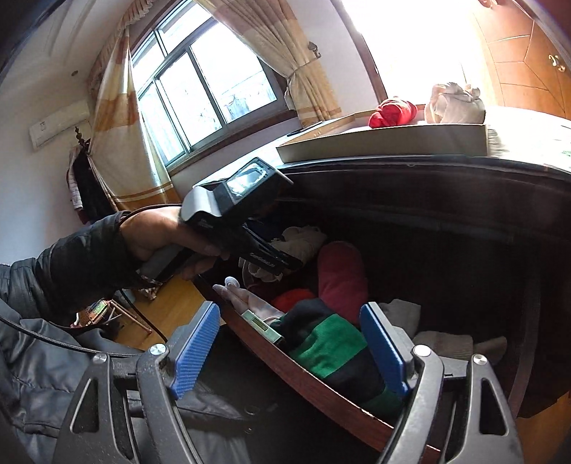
> What depth does the camera see the tray at <387, 143> at?
About 0.156 m.
> Compute the norm of the vector from the tray at <387, 143> to the point at <214, 134>.
About 1.644 m.
> How far away does the point at <218, 167> sit from the point where this was shot?
About 1.598 m.
> Depth of the point at <178, 254> from the viewer?
About 0.199 m.
> How far away from the viewer does the point at <255, 192> sit?
About 0.185 m.
> The point at <392, 372> and the point at <218, 167>: distance?
About 1.719 m.
> Give the range difference of the point at <194, 79> relative to the point at <441, 103>.
About 1.170 m.
